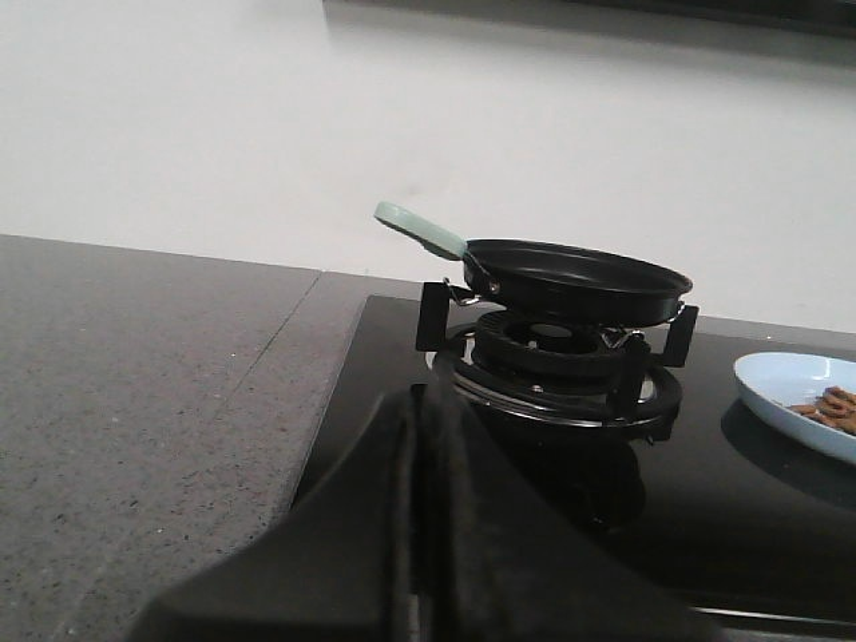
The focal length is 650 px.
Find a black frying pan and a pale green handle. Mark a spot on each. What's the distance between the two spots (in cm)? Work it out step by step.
Black frying pan: pixel (545, 281), depth ≈ 38.9 cm
Pale green handle: pixel (444, 244), depth ≈ 38.3 cm
Difference in the image plane ≈ 6.4 cm
Depth difference = 38.9 − 38.3 = 0.6 cm
Total distance = √(difference in the image plane² + depth difference²) = √(6.4² + 0.6²) = 6.4 cm
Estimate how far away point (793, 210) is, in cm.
72.9
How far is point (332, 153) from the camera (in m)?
0.71
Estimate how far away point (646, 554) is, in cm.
28.6
